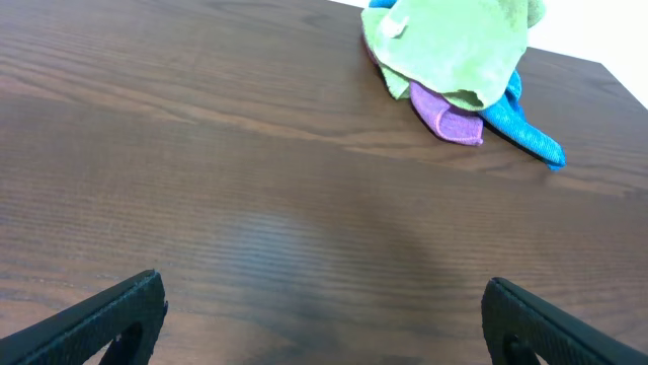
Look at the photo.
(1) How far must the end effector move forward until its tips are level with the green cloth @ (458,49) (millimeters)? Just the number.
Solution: 314
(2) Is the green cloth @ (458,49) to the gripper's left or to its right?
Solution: right
